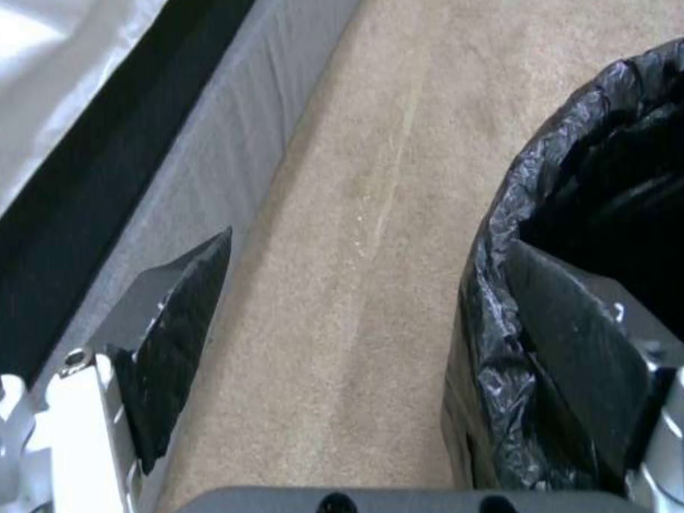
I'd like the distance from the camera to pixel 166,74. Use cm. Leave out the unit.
34.0
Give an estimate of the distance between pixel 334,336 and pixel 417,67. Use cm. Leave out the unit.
41.9
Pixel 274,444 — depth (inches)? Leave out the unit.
16.2
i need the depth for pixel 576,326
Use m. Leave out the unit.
0.100
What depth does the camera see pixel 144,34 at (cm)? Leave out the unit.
30.9
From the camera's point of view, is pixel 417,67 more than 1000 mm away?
no
